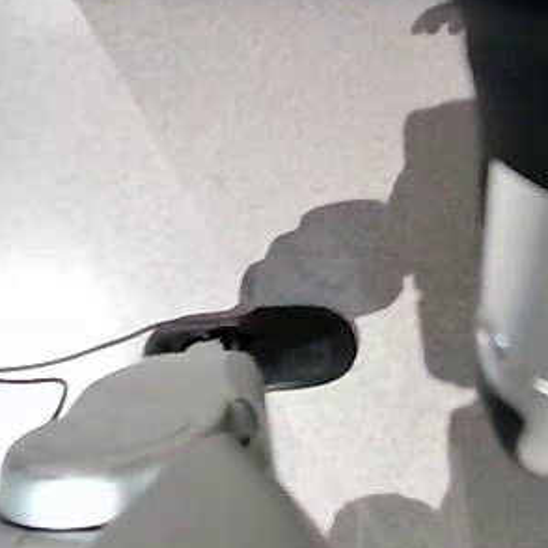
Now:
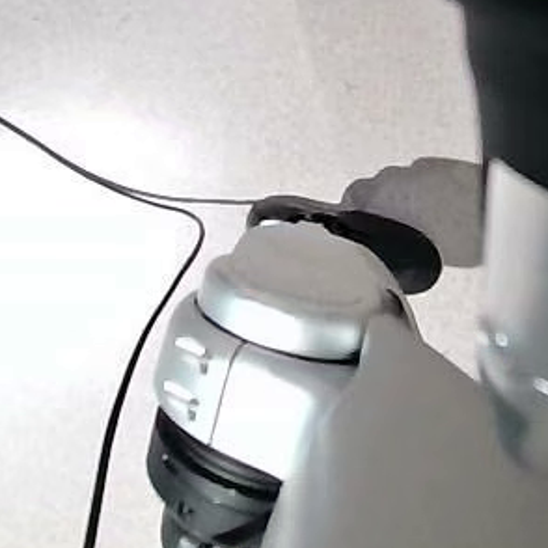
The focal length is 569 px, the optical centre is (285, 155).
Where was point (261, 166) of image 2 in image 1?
[145, 296]
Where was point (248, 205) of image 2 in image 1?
[137, 344]
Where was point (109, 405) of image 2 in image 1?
out of view
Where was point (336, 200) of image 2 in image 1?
[232, 304]
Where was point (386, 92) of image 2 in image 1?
[255, 176]
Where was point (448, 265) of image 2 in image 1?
[368, 335]
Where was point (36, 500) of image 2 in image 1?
out of view
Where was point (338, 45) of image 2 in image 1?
[193, 144]
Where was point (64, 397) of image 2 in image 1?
out of view
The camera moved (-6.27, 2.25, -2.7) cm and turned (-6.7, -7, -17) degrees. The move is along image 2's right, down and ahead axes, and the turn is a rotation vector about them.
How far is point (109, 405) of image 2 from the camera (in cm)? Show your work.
Same point in image 1: out of view, so can't triangulate
Estimated depth ≈ 54.7 cm
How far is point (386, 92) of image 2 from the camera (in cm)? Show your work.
Same point in image 1: (255, 176)
Lens distortion: small
Without the rotation = (255, 176) rotated by (6.7, 7, 17) degrees = (329, 111)
Parallax in x = 329 − 386 = -57 px
Pixels from centre = 329 − 285 = 44 px
Depth = (focal length × move right − pixels from centre × move ahead) ÷ parallax = (569 × (-6.27) − 44 × (-2.7)) ÷ (-57) = (-3567.63 − (-118.8)) ÷ (-57) = -3448.83 ÷ (-57) = 60.5 cm
